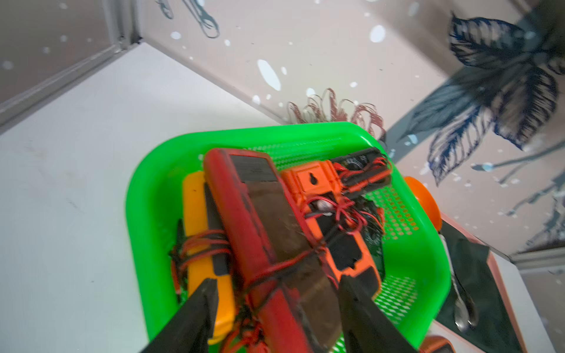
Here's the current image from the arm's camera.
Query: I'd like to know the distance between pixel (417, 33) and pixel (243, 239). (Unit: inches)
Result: 15.4
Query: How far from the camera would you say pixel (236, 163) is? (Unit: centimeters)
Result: 19.6
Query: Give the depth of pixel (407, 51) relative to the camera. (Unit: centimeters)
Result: 33.5
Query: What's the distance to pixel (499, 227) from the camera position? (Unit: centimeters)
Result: 58.9
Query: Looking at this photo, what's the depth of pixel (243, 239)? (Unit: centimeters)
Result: 16.0
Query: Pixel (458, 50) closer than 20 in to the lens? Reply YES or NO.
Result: YES
